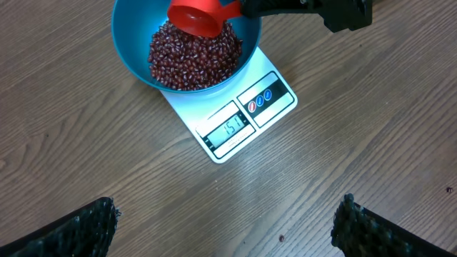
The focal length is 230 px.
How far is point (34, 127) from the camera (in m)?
0.34
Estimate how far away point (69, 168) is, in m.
0.34
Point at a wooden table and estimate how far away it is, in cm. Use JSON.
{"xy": [280, 238], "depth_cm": 32.8}
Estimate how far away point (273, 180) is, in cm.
33.8
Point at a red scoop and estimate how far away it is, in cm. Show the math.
Position in the image: (196, 18)
Edges: (168, 18), (228, 18)
Apparent span = 228 − 168 = 60 px
Physical span ≈ 6.8 cm
Distance = focal length × physical span ÷ apparent span = 230 × 6.8 ÷ 60 = 26.1 cm
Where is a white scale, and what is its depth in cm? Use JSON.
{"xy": [235, 125], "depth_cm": 33.1}
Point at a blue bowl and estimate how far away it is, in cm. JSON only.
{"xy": [131, 50], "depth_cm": 28.1}
